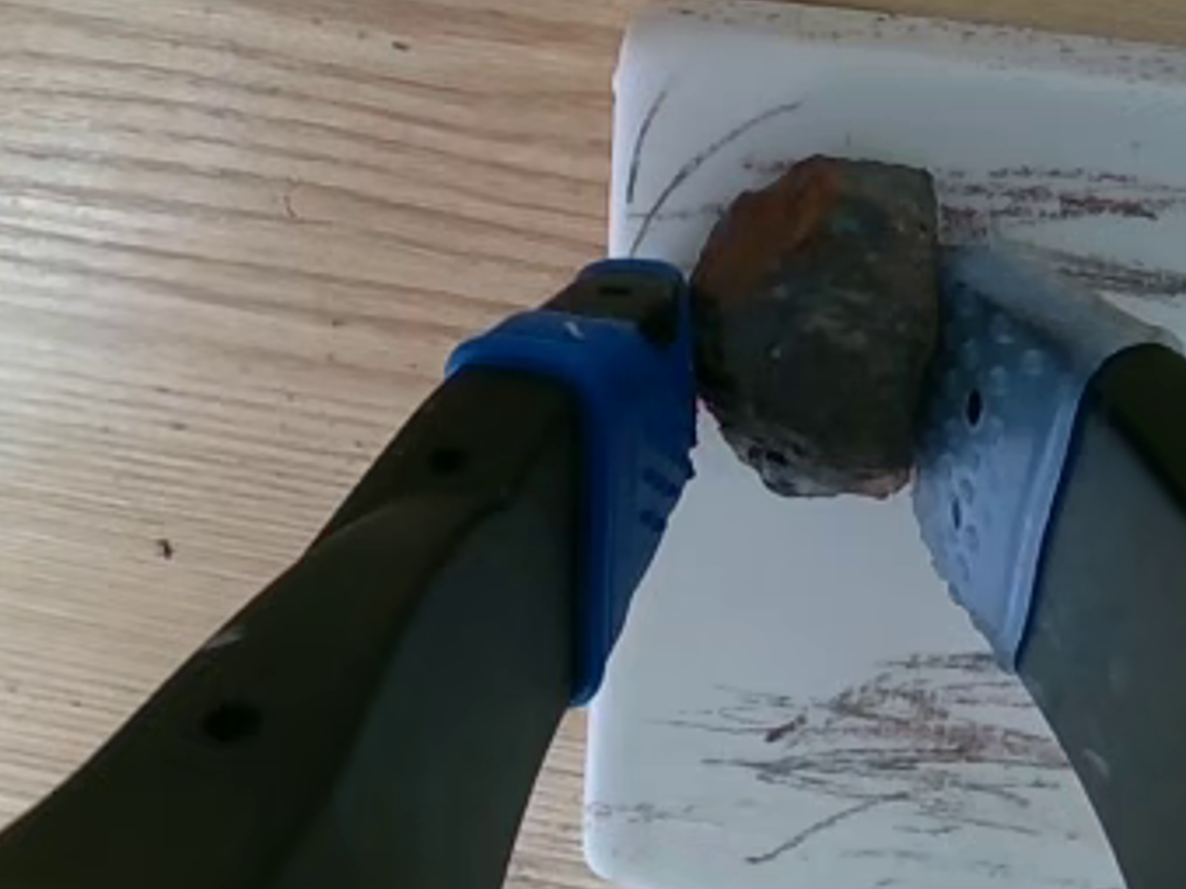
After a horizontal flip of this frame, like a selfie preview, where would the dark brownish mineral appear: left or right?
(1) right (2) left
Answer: 2
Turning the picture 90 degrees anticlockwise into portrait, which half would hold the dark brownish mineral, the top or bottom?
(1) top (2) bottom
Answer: 1
